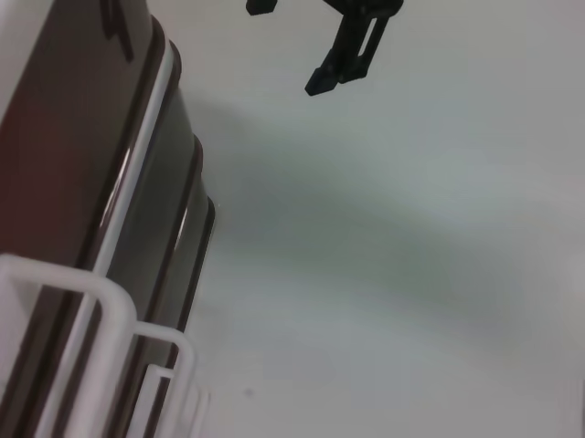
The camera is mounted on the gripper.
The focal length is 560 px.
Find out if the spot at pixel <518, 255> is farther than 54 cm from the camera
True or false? False.
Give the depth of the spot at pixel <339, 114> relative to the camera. 41.2 cm or so.
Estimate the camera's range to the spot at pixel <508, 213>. Estimated at 40.7 cm.
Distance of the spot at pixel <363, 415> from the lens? About 37.9 cm from the camera.
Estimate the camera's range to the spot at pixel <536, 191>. That's 41.1 cm.
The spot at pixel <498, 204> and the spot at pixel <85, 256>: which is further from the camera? I think the spot at pixel <498, 204>.
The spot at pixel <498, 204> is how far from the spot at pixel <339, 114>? Best guess: 13.3 cm.
